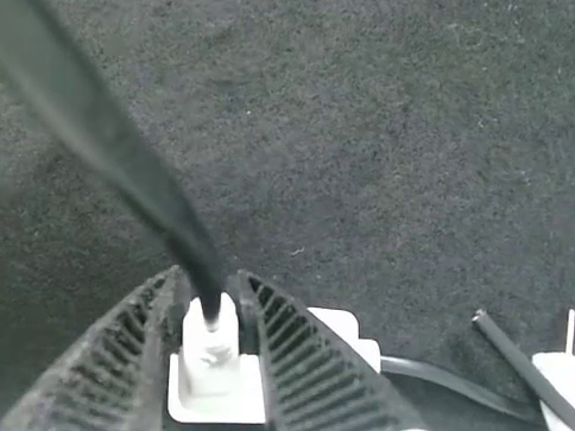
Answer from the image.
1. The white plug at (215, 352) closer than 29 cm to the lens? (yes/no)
Yes.
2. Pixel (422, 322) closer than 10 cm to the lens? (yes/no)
No.
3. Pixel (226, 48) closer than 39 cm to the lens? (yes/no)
Yes.
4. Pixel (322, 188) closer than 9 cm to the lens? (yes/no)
No.
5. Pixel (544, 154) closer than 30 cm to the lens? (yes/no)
Yes.
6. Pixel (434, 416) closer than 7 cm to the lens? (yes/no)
No.
